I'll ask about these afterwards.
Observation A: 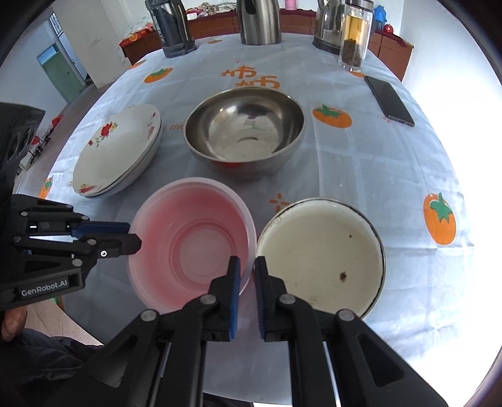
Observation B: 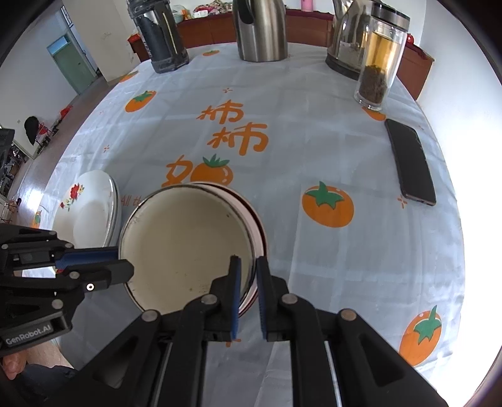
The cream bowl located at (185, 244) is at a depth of 16.4 cm.
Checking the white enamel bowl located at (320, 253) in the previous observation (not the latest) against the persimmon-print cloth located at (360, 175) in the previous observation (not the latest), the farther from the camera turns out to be the persimmon-print cloth.
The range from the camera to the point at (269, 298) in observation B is 8.4 cm.
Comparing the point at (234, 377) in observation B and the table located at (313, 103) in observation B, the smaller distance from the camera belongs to the point at (234, 377) in observation B.
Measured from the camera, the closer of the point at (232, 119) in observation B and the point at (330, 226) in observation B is the point at (330, 226) in observation B.
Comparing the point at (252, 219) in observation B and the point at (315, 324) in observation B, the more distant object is the point at (252, 219) in observation B.
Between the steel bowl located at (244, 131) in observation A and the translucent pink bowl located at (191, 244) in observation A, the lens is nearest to the translucent pink bowl.
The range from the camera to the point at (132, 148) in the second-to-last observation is 24.9 cm.
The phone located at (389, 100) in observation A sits 25.6 cm from the camera.
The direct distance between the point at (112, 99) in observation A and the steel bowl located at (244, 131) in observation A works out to 50.9 cm.
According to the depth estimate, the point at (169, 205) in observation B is 15.6 cm from the camera.
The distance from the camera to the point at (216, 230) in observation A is 19.1 cm.
